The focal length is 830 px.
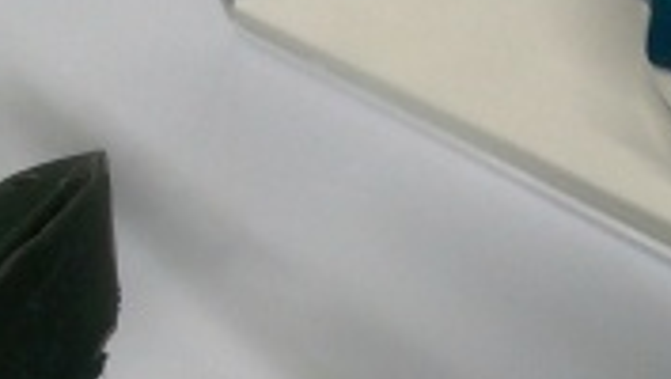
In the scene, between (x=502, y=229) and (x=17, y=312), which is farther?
(x=502, y=229)

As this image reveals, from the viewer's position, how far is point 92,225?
3.36 inches

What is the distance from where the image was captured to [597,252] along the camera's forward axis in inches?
8.19

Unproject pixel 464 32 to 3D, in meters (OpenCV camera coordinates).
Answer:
(0.041, -0.050, 0.259)

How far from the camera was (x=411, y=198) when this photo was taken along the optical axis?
0.24m

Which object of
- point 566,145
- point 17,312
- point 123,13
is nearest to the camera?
point 17,312

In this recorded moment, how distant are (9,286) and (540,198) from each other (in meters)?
0.18

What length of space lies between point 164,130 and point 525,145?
0.438ft

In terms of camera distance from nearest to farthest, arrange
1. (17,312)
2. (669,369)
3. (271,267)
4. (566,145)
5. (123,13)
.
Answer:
1. (17,312)
2. (669,369)
3. (566,145)
4. (271,267)
5. (123,13)

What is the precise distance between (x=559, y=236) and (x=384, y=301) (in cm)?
4.8

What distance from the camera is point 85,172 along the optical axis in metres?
0.09

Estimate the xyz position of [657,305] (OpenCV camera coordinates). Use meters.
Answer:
(0.076, 0.027, 0.193)

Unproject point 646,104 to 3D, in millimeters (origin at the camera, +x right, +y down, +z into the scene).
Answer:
(83, -23, 217)

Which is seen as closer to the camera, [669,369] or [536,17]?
[669,369]

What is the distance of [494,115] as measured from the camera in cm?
23.1

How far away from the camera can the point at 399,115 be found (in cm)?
25.9

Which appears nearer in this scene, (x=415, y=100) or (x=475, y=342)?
(x=475, y=342)

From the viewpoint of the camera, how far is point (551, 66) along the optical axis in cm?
23.8

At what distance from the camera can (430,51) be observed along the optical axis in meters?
0.26

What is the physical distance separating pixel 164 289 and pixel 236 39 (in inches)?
4.66

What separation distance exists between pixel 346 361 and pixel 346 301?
1.9 cm

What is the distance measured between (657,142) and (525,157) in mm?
34

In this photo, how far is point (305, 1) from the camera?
0.30m
